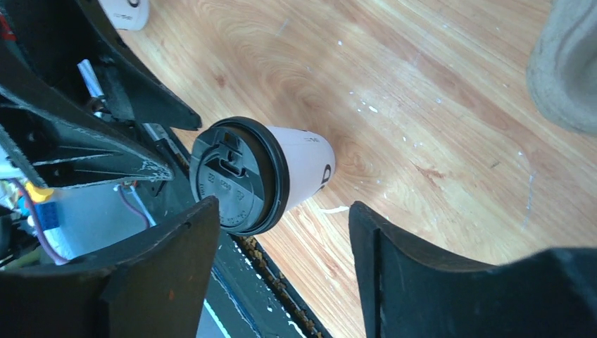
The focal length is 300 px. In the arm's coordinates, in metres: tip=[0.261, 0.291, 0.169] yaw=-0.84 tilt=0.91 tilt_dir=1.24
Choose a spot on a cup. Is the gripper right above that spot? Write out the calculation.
Cup: pixel (304, 160)
Going straight down, the gripper lands at: (379, 170)
Offset right in the image ≈ -0.035 m
Offset up in the image ≈ 0.014 m
Image right, in the arm's axes = (cos(yaw), sin(yaw)) = (cos(-0.84), sin(-0.84)) = (0.667, -0.745)
Image up, in the arm's axes = (-sin(yaw), cos(yaw)) = (0.745, 0.667)
Move = offset right × image right + offset up × image up = -0.035 × (0.667, -0.745) + 0.014 × (0.745, 0.667) = (-0.013, 0.035) m
Goal = tip + move = (0.261, 0.291) + (-0.013, 0.035) = (0.248, 0.326) m
Length of the move = √((-0.013)² + 0.035²) = 0.037 m
Lined up (within 0.02 m)? 0.037 ≥ 0.02, so no
